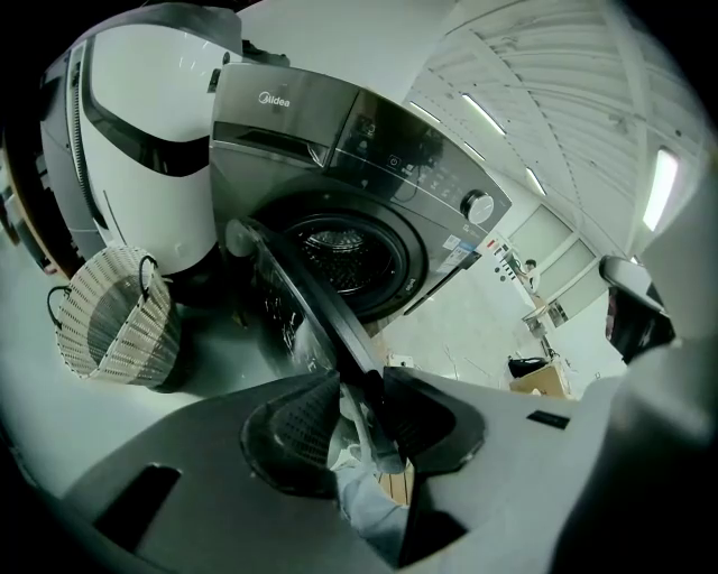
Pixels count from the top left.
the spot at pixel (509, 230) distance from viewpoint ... 2.9 m.
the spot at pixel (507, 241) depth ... 2.9 m.
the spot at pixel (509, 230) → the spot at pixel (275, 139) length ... 4.5 m.
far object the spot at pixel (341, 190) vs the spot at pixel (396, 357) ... The spot at pixel (396, 357).
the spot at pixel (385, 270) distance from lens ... 0.5 m.
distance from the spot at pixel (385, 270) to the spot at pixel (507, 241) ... 4.0 m.
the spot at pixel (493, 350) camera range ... 1.8 m.
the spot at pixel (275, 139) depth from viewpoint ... 0.2 m.
